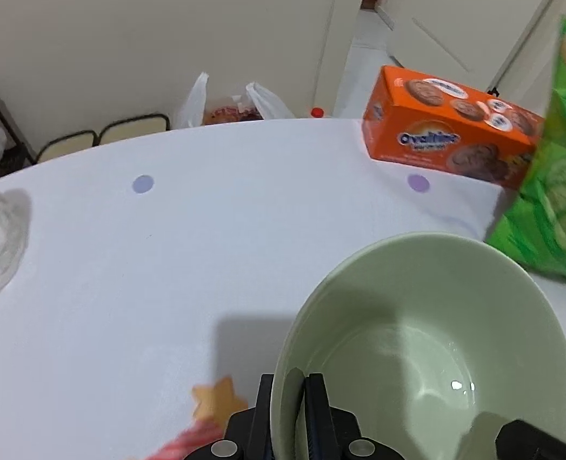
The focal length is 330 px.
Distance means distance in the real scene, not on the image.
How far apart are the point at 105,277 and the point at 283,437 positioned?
151 millimetres

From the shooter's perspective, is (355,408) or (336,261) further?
(336,261)

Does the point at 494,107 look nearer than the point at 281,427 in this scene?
No

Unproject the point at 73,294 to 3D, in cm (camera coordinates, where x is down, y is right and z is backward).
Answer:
(3.3, -12.8, -17.2)

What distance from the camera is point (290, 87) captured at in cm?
87.7

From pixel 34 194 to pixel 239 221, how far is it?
6.67 inches

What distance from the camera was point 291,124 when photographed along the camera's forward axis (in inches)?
9.58

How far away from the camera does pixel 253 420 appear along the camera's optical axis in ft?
0.264

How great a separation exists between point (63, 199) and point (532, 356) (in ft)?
0.959

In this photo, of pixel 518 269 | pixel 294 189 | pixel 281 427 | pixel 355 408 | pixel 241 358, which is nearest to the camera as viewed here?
pixel 281 427

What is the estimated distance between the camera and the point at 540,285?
7.69 inches

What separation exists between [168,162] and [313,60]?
2.382 ft

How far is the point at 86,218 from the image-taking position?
7.79 inches

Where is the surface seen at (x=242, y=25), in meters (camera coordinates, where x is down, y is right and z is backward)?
(-0.494, -0.096, -0.680)

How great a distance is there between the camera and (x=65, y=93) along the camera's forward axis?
70.7cm

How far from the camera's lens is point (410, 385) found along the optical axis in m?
0.132

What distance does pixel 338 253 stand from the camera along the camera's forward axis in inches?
7.62

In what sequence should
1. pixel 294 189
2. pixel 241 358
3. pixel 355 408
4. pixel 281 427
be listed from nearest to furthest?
pixel 281 427 → pixel 355 408 → pixel 241 358 → pixel 294 189

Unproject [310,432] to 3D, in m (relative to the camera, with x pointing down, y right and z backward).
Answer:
(0.054, 0.007, -0.077)

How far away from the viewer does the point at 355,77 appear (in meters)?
1.447

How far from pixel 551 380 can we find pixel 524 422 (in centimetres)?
2.1

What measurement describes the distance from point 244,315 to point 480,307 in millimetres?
118

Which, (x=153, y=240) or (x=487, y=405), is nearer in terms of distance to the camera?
(x=487, y=405)
